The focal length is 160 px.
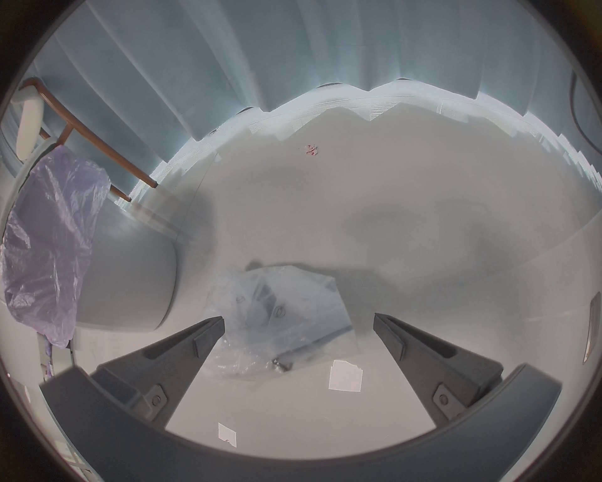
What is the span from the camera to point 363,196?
203 millimetres

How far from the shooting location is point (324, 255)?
191mm

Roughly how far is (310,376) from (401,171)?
278 mm

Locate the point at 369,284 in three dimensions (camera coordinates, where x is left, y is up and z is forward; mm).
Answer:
(-72, -45, 162)

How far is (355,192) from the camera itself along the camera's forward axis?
0.688 feet

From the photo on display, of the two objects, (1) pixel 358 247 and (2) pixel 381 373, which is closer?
(2) pixel 381 373

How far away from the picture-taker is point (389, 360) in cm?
12.2

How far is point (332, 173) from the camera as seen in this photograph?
236mm

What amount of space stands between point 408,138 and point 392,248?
202 mm

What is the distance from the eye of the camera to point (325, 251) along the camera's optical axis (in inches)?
7.57

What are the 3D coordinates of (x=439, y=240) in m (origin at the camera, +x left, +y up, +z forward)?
(-0.156, 0.002, 0.150)

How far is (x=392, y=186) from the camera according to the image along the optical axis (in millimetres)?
194

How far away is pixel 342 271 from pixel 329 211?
82mm

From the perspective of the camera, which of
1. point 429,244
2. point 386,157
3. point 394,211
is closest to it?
point 429,244

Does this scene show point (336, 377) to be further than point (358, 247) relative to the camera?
No

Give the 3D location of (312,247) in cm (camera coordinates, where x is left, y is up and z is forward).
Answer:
(-1.4, -0.7, 20.0)

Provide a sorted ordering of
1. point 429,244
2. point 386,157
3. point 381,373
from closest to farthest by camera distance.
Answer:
point 381,373
point 429,244
point 386,157

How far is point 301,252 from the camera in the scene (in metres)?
0.20

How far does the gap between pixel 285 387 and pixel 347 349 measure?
78 mm

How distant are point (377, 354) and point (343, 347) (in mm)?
35

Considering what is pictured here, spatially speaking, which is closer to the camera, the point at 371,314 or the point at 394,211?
the point at 371,314

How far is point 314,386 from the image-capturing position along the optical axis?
0.429 ft

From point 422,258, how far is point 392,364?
0.371ft
